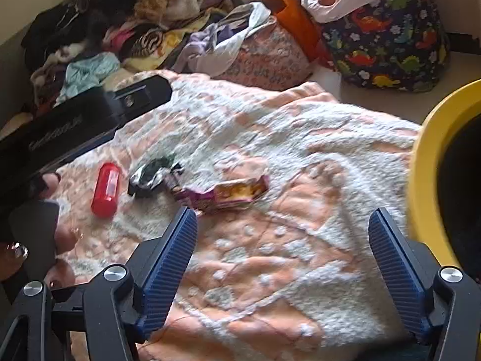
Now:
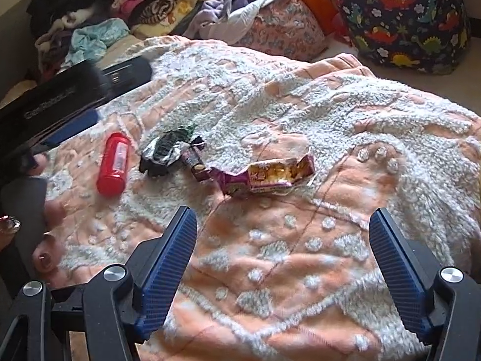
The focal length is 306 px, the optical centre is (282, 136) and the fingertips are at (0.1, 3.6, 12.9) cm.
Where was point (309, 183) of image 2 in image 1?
[264, 198]
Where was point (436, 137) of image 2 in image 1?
[380, 153]
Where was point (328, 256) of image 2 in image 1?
[279, 258]
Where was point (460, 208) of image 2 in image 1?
[398, 214]
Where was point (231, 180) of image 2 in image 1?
[200, 198]
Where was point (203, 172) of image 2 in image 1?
[180, 193]
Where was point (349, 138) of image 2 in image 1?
[303, 159]
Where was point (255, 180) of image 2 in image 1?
[221, 198]
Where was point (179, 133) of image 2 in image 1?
[162, 161]
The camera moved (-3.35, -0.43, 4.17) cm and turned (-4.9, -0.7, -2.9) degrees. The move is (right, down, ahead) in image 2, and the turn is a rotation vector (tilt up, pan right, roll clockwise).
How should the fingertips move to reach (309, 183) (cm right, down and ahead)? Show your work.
Match in image 1: (264, 198)
Lens distortion: small
Corrected for the turn = (264, 198) rotated by (4.9, 0.7, 2.9) degrees = (266, 170)
Parallax in x = 266 − 309 = -43 px
Pixels from centre = 266 − 282 = -16 px
Depth = (focal length × move right − pixels from centre × move ahead) ÷ parallax = (306 × (-3.35) − (-16) × 4.17) ÷ (-43) = (-1025.1 − (-66.72)) ÷ (-43) = -958.38 ÷ (-43) = 22.3 cm
Right of the camera = (x − centre x) × depth ÷ focal length = (309 − 282) × 22.3 ÷ 306 = 2.0 cm
Down from the camera = (y − centre y) × depth ÷ focal length = (183 − 136) × 22.3 ÷ 306 = 3.4 cm
From the fingertips = (right, down, depth) − fingertips = (2.0, 3.4, 22.3) − (0.1, 3.6, 12.9) = (1.9, -0.2, 9.4) cm
If I closed now, would that point be between the fingertips? no
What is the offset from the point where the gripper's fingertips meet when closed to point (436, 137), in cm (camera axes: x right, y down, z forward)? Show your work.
Match in image 1: (380, 153)
Lens distortion: too large to triangulate
Depth ≈ 23.0 cm
Right of the camera ≈ 12.7 cm
Down from the camera ≈ 0.1 cm
From the fingertips = (right, down, depth) − fingertips = (12.7, 0.1, 23.0) − (0.1, 3.6, 12.9) = (12.6, -3.5, 10.1) cm
If I closed now, would that point be between the fingertips? no
